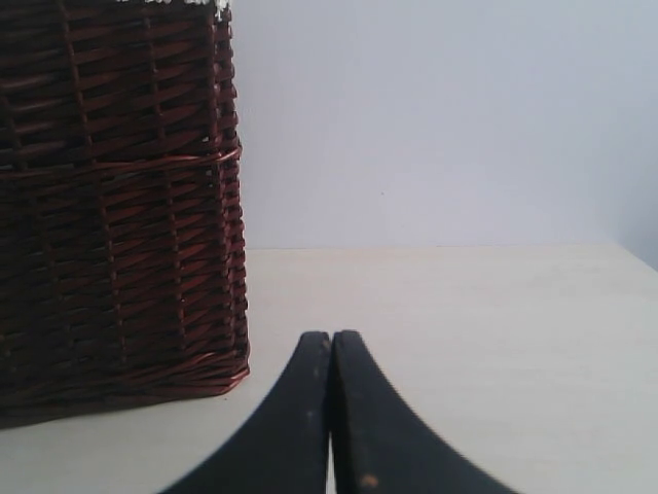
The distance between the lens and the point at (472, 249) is 26.6 inches.
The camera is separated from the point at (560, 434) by 14.9 inches.
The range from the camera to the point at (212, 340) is 15.3 inches.
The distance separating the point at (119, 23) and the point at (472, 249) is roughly 20.4 inches.
